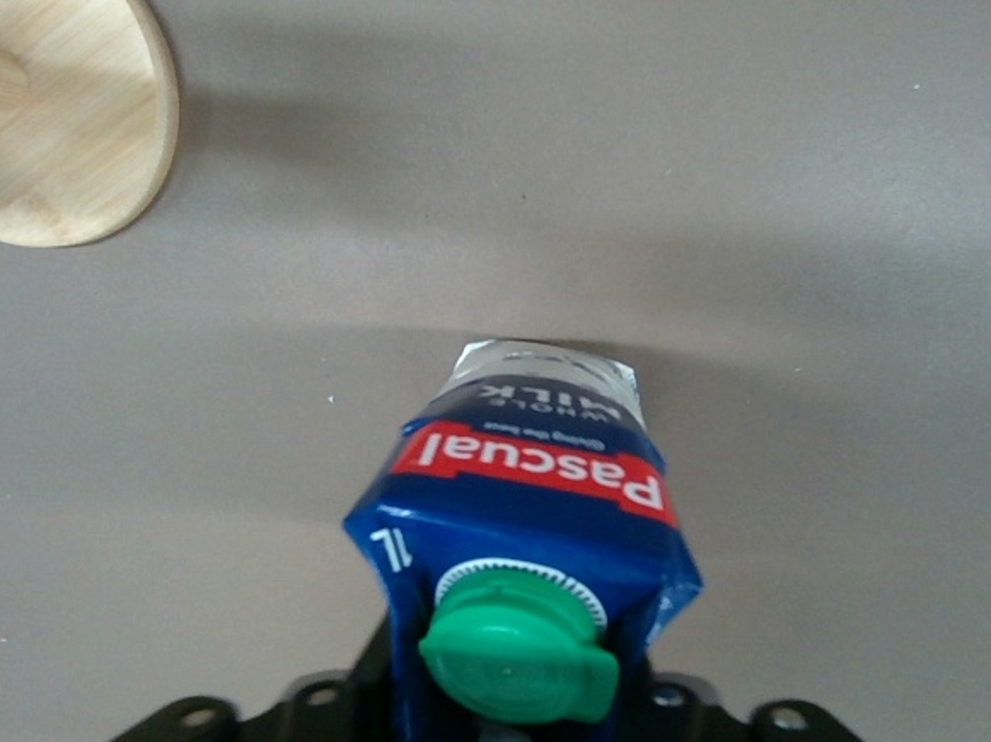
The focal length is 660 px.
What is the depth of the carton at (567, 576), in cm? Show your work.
Actual size ≈ 5.7 cm
Endpoints: (383, 587), (696, 569)
Apparent size = sqrt((696 - 383)^2 + (587 - 569)^2) = 314 px
Depth = focal length * actual size / apparent size = 660 * 5.7 / 314 = 12.0 cm
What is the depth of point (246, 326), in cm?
29.3
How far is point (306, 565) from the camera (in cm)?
32.8
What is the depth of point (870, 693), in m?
0.344
